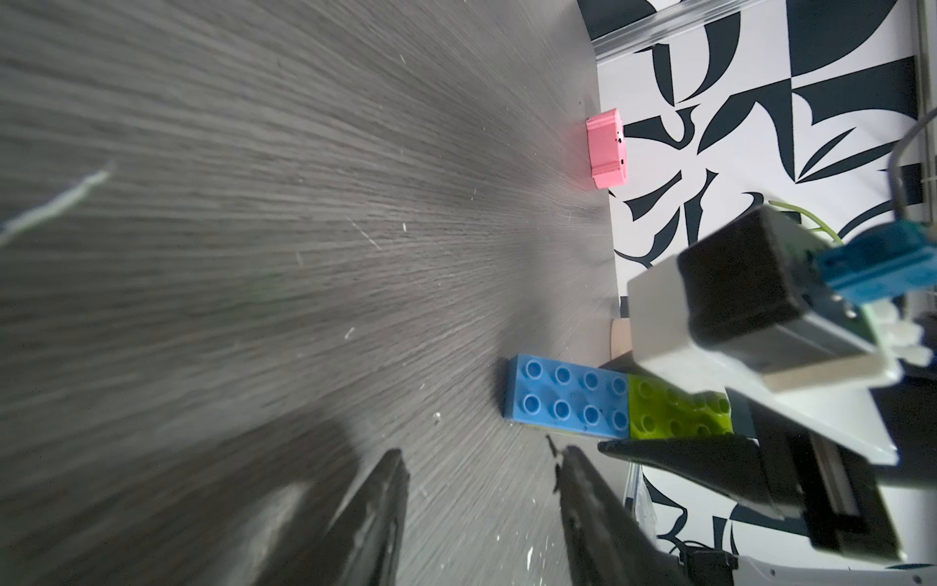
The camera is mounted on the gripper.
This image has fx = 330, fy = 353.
### What's the along-axis gap between the gripper tips and the lime green brick at (668, 411)? A rough figure will do. Reply in plain English.
The lime green brick at (668, 411): 5 centimetres.

### How far am I from the blue brick at (561, 395), measured at the fingertips? A rough figure will do. Reply in plain English.
My estimate: 8 centimetres.

### Would lining up on the lime green brick at (668, 411) mean heading right? Answer yes or no.
yes

